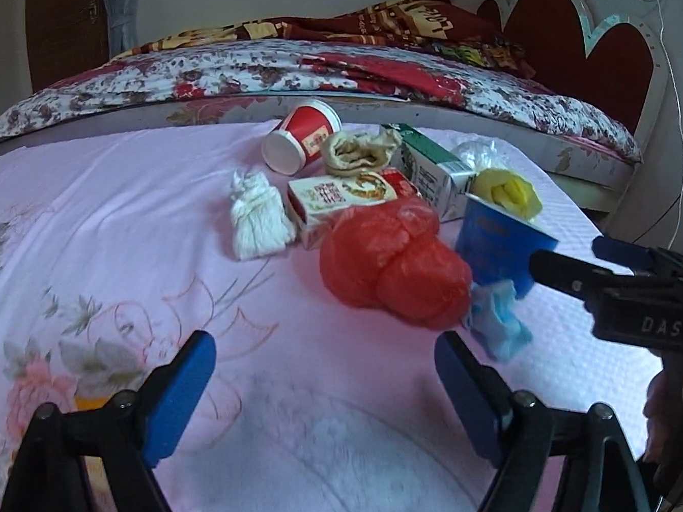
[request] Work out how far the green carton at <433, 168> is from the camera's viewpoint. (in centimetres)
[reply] 26.4 cm, roughly.
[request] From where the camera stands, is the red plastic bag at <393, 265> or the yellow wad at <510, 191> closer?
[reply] The closer one is the red plastic bag.
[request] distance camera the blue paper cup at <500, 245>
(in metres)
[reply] 0.176 m.
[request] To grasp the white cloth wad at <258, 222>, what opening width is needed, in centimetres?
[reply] 4.3 cm, roughly.
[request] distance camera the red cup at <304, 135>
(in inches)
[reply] I'd estimate 12.3 in.
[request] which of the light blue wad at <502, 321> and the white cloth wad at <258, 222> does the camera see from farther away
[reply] The white cloth wad is further away.
